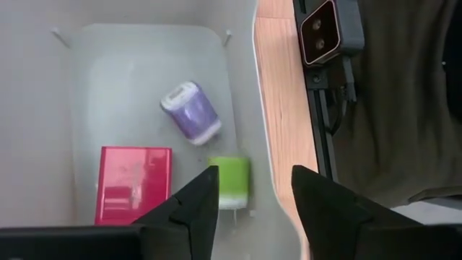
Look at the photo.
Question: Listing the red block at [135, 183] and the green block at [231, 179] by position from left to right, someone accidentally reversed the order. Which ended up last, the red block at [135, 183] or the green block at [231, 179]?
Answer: The red block

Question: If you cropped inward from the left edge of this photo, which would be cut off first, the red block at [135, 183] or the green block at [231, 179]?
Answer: The red block

